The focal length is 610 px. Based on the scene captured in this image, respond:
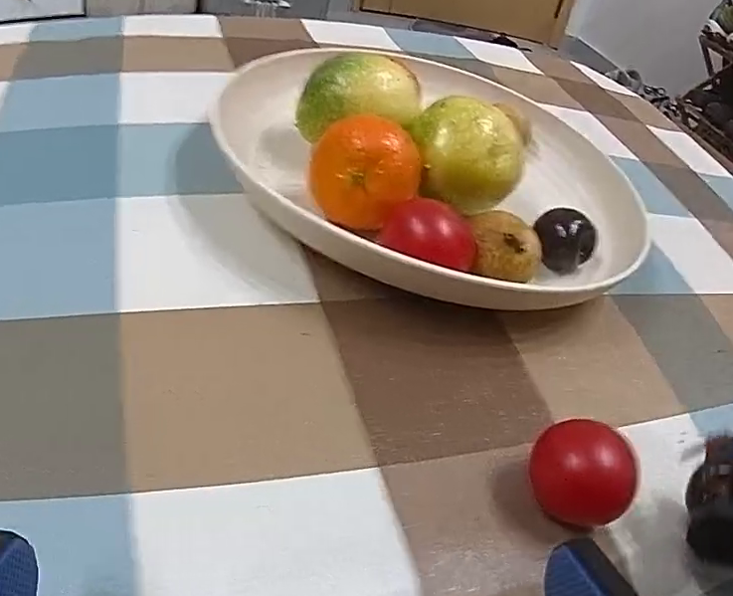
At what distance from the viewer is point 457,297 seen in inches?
8.89

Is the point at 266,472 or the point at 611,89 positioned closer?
the point at 266,472

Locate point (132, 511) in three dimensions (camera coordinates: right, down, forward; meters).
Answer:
(-0.065, 0.059, 0.154)

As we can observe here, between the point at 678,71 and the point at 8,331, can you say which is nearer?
the point at 8,331

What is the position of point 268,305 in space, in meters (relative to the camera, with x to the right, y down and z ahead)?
(-0.037, 0.003, 0.227)

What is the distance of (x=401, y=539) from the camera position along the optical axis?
6.66 inches

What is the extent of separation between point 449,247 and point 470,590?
12.4 centimetres

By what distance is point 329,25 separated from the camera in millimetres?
499

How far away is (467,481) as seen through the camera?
0.624 feet

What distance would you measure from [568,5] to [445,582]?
2.843 metres

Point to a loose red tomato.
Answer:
(582, 469)

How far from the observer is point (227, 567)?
150 mm

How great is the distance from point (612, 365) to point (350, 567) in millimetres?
152

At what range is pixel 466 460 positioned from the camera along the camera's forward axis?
0.645 ft

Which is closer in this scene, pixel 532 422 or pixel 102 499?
pixel 102 499

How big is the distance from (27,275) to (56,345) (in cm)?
4.1

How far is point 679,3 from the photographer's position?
1.957 meters

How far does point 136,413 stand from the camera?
17.9 centimetres

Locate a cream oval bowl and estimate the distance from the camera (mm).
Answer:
(615,205), 319 mm
